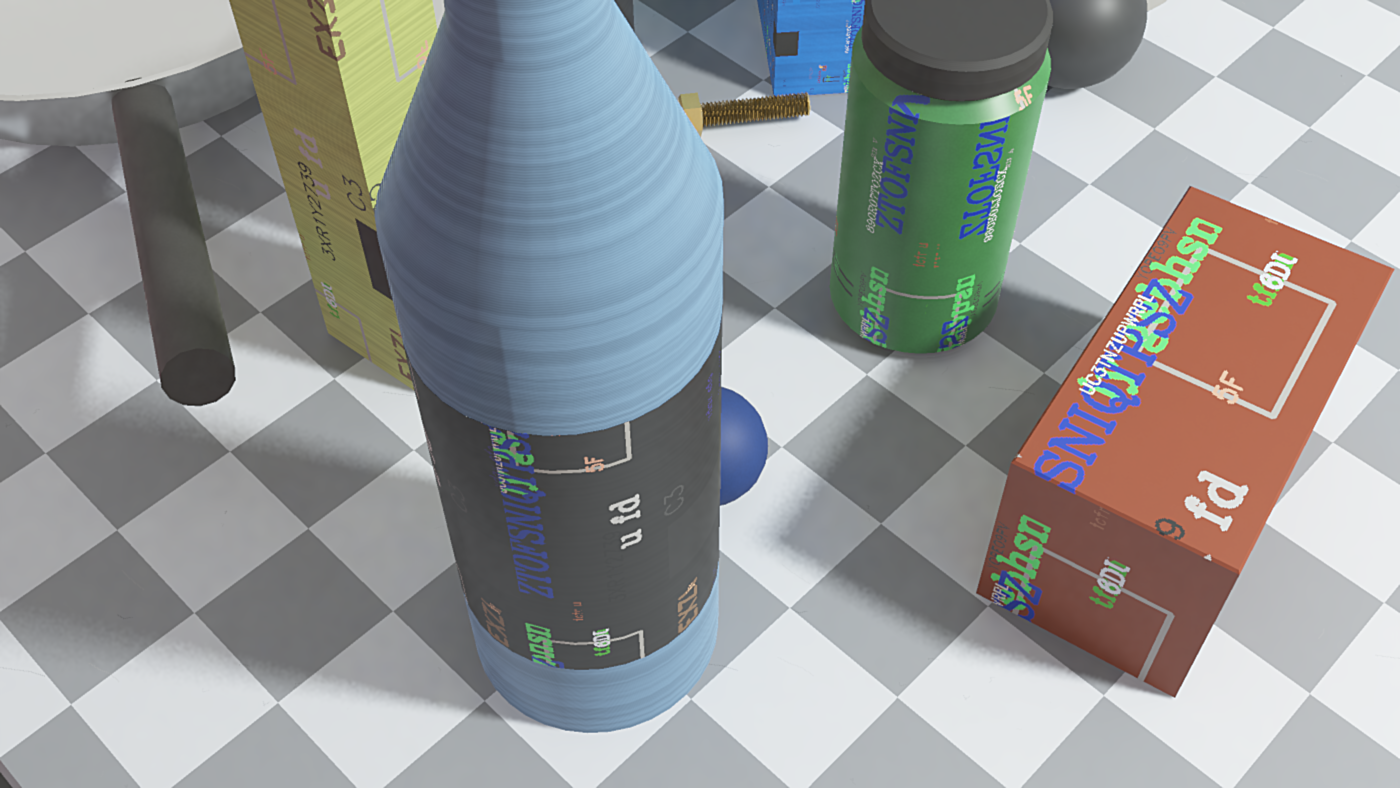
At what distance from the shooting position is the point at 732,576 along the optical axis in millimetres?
495

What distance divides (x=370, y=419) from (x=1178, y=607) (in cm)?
27.2

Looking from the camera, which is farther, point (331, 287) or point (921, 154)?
point (331, 287)

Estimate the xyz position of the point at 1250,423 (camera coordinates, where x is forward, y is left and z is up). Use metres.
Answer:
(0.441, -0.157, -0.008)

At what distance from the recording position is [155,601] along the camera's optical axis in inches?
19.30

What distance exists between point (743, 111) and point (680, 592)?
0.257 m

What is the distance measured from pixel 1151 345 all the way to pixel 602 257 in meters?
0.214

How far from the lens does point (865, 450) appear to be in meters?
0.525

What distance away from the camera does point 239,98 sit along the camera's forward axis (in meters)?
0.628

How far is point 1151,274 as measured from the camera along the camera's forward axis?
0.476 meters

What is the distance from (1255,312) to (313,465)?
1.007ft

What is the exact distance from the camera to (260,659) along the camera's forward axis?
0.477 m

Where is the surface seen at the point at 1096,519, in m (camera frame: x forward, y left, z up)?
(0.429, -0.110, -0.035)

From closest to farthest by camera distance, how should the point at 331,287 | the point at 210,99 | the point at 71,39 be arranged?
the point at 331,287 < the point at 210,99 < the point at 71,39

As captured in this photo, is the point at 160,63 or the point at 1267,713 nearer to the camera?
the point at 1267,713

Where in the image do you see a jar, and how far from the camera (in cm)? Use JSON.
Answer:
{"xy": [935, 165], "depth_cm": 47.3}

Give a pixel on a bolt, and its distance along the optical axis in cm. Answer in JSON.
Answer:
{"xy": [743, 109], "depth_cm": 61.6}

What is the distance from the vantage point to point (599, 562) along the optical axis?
387 millimetres

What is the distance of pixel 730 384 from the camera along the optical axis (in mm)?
543
